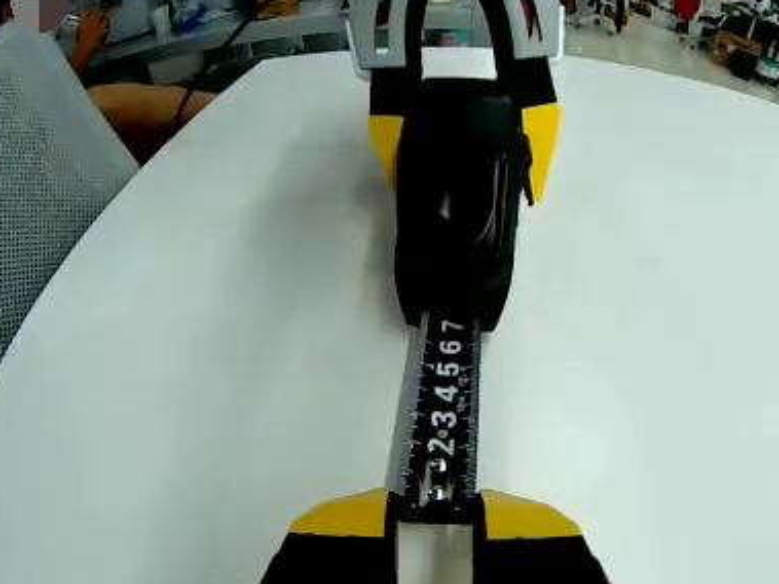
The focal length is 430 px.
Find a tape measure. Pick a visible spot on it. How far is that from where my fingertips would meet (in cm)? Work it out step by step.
Where the fingertips would meet: pixel (453, 488), depth ≈ 12.5 cm
Tape measure: pixel (440, 449), depth ≈ 12.8 cm
Ahead = object depth - fingertip depth = 12.8 - 12.5 = 0.3 cm
Right of the fingertips ≈ -0.4 cm
Down from the fingertips ≈ -1.2 cm
Total distance = √(ahead² + right² + down²) = √(0.3² + (-0.4)² + (-1.2)²) = 1.3 cm
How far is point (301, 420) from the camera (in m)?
0.15
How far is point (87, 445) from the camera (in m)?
0.13
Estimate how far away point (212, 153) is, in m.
0.30
